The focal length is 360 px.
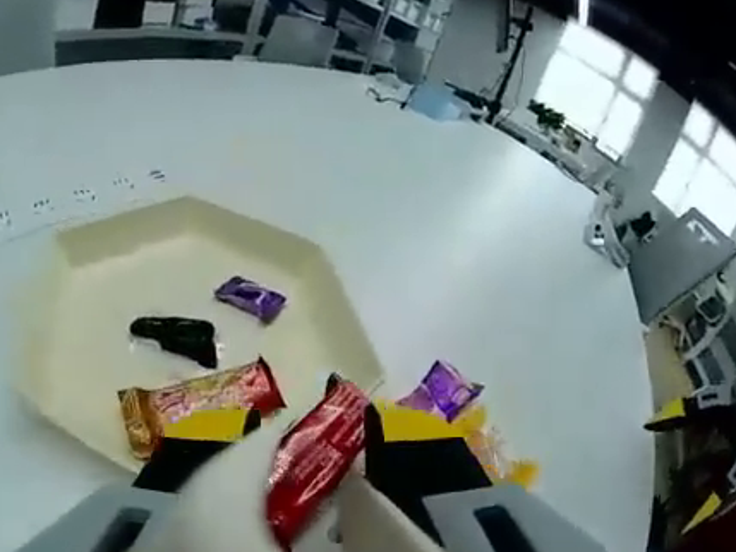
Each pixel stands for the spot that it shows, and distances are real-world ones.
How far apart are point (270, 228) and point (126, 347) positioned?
13.2cm

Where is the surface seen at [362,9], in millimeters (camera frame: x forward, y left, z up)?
(2859, -55, 2586)

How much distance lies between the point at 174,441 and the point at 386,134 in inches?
28.13

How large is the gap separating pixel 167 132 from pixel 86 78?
1.113ft

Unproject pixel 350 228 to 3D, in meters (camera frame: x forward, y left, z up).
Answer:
(0.364, 0.017, 0.047)

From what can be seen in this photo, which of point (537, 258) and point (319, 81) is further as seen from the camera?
point (319, 81)

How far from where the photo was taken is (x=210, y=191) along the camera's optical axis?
32.3cm

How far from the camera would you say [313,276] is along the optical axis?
0.25 metres

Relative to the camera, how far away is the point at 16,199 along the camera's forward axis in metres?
0.20

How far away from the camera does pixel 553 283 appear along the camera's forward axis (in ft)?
1.51

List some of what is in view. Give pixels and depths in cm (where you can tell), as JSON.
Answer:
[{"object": "red snack packet", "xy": [318, 463], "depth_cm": 10.3}, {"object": "orange-red bar", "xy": [205, 402]}, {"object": "small purple packet", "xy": [251, 297], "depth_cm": 22.7}, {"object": "cream hexagonal tray", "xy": [78, 331], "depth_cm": 15.7}]

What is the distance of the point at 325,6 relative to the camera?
8.977 feet

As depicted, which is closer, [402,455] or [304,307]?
[402,455]

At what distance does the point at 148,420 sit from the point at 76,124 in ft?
1.40

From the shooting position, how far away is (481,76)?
430.9 cm

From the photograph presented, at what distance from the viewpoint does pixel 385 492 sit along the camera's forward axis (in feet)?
0.23

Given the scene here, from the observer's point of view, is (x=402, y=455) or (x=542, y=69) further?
(x=542, y=69)

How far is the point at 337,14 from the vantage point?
9.537ft
